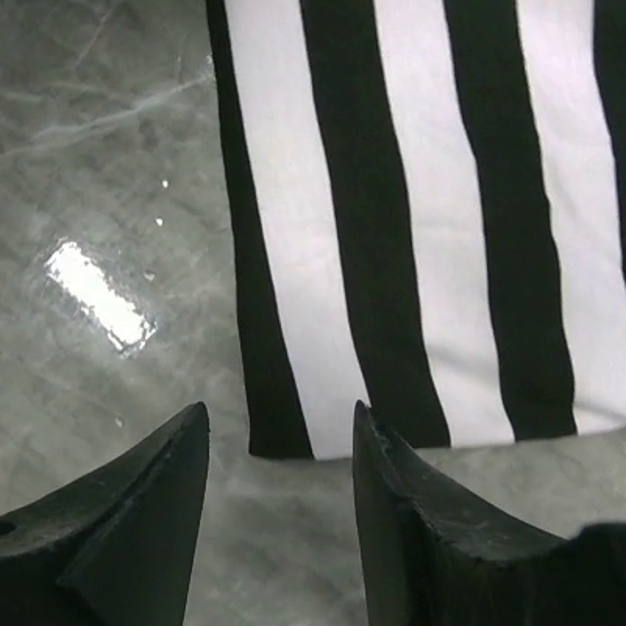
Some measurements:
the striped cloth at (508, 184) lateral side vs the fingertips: right
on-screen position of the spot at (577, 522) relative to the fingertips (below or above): below
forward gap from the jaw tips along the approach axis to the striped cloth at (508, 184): 6.3 centimeters
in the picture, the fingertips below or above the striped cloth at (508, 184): below
